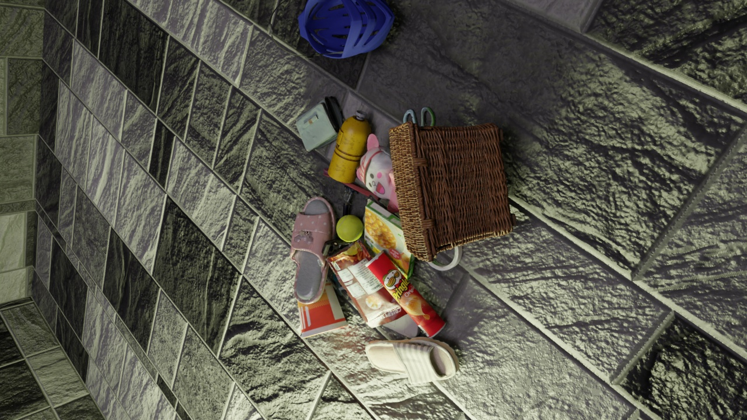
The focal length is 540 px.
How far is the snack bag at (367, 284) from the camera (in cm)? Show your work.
Opposite edges: (344, 250), (389, 322)
True size ≈ 20.0 cm
Size in the image = √((389 − 344)² + (322 − 250)²) = 85 px
Depth = focal length × true size ÷ size in the image = 540 × 20.0 ÷ 85 = 127.1 cm
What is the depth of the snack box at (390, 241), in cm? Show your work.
Opposite edges: (369, 199), (409, 277)
True size ≈ 19.5 cm
Size in the image = √((409 − 369)² + (277 − 199)²) = 88 px
Depth = focal length × true size ÷ size in the image = 540 × 19.5 ÷ 88 = 119.7 cm
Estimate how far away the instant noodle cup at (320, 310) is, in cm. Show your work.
Opposite edges: (327, 280), (346, 326)
True size ≈ 12.7 cm
Size in the image = √((346 − 327)² + (326 − 280)²) = 50 px
Depth = focal length × true size ÷ size in the image = 540 × 12.7 ÷ 50 = 137.2 cm
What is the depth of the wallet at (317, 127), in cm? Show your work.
Opposite edges: (298, 133), (342, 113)
True size ≈ 12.0 cm
Size in the image = √((342 − 298)² + (133 − 113)²) = 48 px
Depth = focal length × true size ÷ size in the image = 540 × 12.0 ÷ 48 = 135.0 cm
